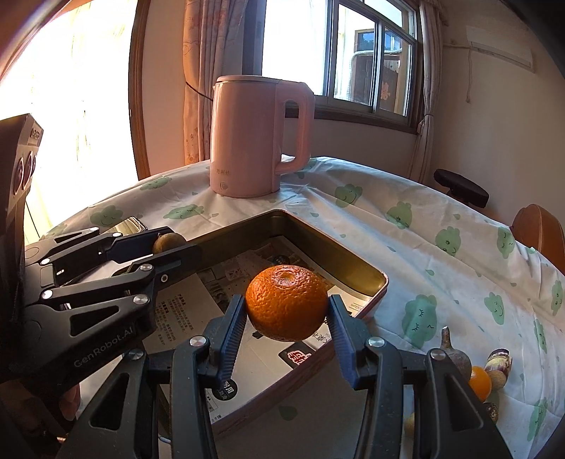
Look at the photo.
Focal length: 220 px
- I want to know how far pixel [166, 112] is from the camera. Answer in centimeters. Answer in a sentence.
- Pixel [166, 112] is at a depth of 72.9 cm.
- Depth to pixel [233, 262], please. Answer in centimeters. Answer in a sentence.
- The depth of pixel [233, 262] is 23.6 cm.
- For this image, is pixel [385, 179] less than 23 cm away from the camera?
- no
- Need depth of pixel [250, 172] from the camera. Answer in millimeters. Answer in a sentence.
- In this image, the depth of pixel [250, 172] is roughly 353 mm.
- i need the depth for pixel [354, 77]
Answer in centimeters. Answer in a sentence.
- In camera coordinates, pixel [354, 77] has a depth of 121.7 cm.
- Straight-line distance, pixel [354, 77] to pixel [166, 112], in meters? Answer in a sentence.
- distance from pixel [354, 77] to pixel [166, 112] is roughly 1.339 m
